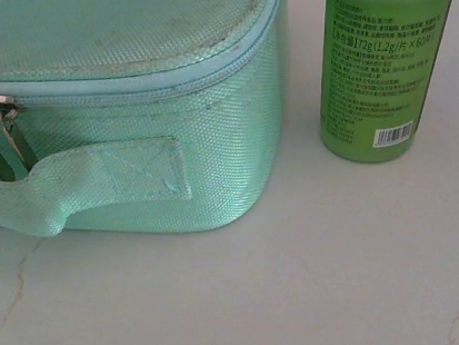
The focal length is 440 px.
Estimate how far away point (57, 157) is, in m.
0.161
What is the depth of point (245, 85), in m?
0.162
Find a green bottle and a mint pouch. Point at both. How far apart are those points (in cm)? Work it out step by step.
Green bottle: at (389, 40), depth ≈ 17.1 cm
Mint pouch: at (66, 74), depth ≈ 14.3 cm
Offset across the image ≈ 11.9 cm
Depth offset = 17.1 - 14.3 = 2.8 cm
Distance = √(offset across the image² + depth offset²) = √(11.9² + 2.8²) = 12.2 cm
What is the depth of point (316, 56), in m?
0.291
